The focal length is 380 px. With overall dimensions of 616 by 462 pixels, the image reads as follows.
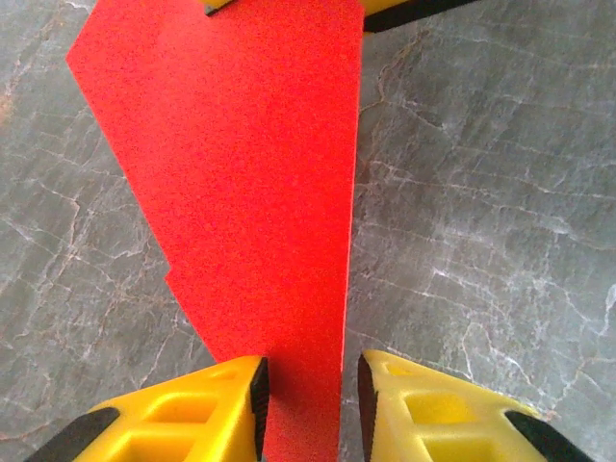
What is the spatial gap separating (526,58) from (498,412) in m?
0.114

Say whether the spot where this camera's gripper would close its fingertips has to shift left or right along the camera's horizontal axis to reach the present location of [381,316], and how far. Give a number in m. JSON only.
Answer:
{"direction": "right", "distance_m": 0.023}

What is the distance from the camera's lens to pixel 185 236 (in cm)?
13.2

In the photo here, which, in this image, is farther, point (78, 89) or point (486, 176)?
point (78, 89)

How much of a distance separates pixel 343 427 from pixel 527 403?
0.051 m

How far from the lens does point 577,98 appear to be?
0.116 m

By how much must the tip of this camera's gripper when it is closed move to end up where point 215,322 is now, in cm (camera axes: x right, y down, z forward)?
(-3.0, -0.5, 3.0)

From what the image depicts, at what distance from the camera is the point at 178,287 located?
0.133 m

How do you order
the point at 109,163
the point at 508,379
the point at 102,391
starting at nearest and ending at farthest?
the point at 508,379 < the point at 102,391 < the point at 109,163

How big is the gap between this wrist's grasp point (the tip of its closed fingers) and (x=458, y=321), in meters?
0.047

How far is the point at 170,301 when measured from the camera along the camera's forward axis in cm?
13.3

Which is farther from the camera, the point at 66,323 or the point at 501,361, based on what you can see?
the point at 66,323

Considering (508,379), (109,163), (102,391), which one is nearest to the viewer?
(508,379)

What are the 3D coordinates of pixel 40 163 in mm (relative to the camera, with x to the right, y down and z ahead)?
(-115, -30, 165)

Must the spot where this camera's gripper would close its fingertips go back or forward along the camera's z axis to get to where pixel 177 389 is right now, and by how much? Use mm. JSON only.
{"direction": "back", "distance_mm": 20}

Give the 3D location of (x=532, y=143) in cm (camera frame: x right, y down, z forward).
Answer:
(7.1, -2.7, 11.6)

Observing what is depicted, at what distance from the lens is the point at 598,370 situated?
9.8 centimetres

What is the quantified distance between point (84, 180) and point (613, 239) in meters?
0.187

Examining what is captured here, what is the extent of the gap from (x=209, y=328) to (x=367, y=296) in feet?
0.173

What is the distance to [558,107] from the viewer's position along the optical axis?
117 mm

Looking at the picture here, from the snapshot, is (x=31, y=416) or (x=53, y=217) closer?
(x=31, y=416)

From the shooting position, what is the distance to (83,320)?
0.140 meters

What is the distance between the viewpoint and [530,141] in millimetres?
117

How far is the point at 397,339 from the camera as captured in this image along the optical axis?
0.112 meters

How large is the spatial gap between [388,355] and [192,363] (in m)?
0.071

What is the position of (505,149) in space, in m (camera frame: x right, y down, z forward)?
(0.064, -0.026, 0.118)

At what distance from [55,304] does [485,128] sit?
0.550 feet
